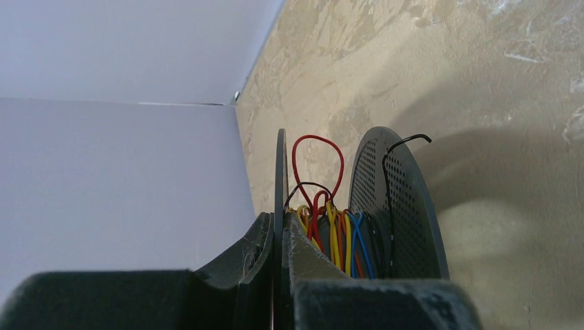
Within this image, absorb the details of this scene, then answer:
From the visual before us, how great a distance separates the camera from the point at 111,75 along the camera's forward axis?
1.842 feet

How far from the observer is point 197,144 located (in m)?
0.684

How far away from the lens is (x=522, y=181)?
0.593 ft

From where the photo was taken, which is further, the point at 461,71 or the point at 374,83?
the point at 374,83

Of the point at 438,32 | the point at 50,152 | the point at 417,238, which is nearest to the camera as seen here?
the point at 417,238

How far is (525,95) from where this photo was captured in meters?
0.177

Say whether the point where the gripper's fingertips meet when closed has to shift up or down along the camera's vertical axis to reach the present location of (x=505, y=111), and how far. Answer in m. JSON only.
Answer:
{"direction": "up", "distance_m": 0.061}

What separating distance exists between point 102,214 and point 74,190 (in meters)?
0.066

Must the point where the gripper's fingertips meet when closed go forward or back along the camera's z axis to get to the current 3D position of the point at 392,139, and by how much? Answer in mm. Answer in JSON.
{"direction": "forward", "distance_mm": 18}

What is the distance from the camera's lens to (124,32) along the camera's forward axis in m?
0.476

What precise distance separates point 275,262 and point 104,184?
0.611 meters

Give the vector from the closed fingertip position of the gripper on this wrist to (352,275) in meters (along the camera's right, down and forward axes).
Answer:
(0.038, 0.034, 0.012)

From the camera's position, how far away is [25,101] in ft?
1.862

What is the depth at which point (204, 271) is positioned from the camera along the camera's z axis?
0.077 metres

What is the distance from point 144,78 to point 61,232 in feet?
1.056

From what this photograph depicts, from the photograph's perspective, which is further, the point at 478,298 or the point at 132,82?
the point at 132,82

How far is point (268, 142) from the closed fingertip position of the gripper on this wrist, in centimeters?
39.5

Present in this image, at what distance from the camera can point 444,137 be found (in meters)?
0.226

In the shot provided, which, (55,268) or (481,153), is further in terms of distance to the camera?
(55,268)

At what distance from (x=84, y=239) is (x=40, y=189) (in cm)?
12.1

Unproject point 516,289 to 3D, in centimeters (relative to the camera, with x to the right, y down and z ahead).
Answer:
(14.2, 7.9, 18.8)

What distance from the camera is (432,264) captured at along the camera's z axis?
122 mm

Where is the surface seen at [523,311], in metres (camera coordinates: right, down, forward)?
(0.144, 0.091, 0.185)

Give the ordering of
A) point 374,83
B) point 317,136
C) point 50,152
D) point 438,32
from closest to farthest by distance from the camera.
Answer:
point 438,32 → point 374,83 → point 317,136 → point 50,152

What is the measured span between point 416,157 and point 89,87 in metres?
0.625

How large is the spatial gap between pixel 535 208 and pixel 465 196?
43mm

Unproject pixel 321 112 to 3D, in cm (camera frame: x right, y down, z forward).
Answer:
(3.1, -7.0, 37.4)
